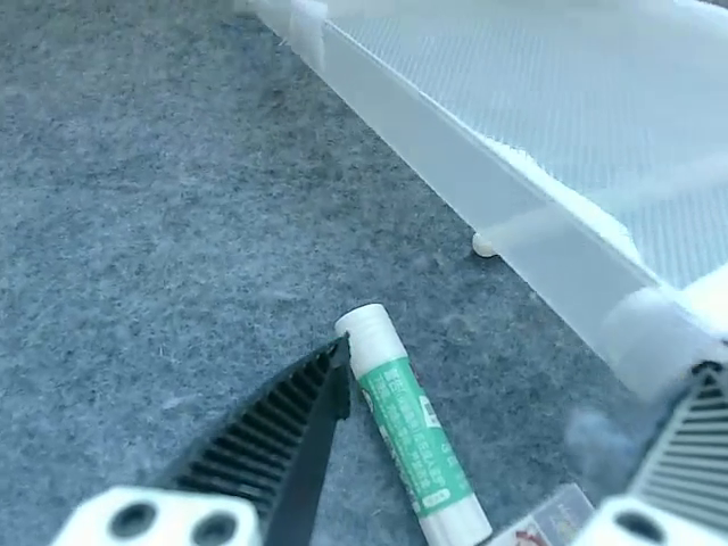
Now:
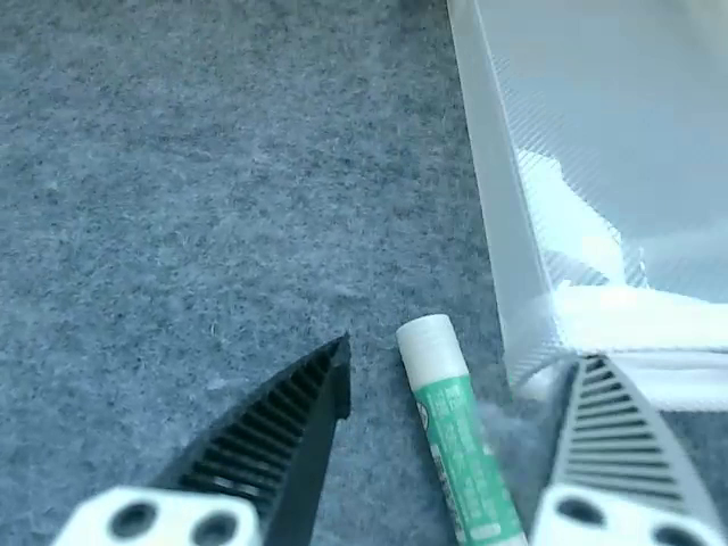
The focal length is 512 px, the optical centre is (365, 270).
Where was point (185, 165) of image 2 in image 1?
[116, 198]
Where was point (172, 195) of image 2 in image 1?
[106, 228]
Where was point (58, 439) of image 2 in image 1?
[25, 480]
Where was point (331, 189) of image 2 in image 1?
[260, 201]
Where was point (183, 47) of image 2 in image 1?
[100, 84]
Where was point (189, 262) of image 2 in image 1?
[130, 290]
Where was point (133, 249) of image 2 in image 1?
[74, 287]
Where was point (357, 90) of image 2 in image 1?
[274, 103]
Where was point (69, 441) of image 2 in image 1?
[36, 480]
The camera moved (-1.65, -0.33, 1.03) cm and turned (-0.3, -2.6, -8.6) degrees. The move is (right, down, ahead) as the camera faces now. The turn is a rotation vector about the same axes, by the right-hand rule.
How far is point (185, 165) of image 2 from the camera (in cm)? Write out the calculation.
Match in image 1: (116, 198)
Lens distortion: small
Corrected for the turn = (116, 198) rotated by (0.3, 2.6, 8.6) degrees = (157, 163)
Shift in x = 157 - 185 = -28 px
Pixels from centre = 157 - 365 = -208 px
Depth = (focal length * move right - pixels from centre * move ahead) / shift = (512 * (-1.65) - (-208) * 1.03) / (-28) = (-844.8 - (-214.24)) / (-28) = -630.56 / (-28) = 22.5 cm
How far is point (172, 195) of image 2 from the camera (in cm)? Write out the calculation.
Match in image 1: (106, 228)
Lens distortion: small
Corrected for the turn = (106, 228) rotated by (0.3, 2.6, 8.6) degrees = (143, 190)
Shift in x = 143 - 172 = -29 px
Pixels from centre = 143 - 365 = -222 px
Depth = (focal length * move right - pixels from centre * move ahead) / shift = (512 * (-1.65) - (-222) * 1.03) / (-29) = (-844.8 - (-228.66)) / (-29) = -616.14 / (-29) = 21.2 cm
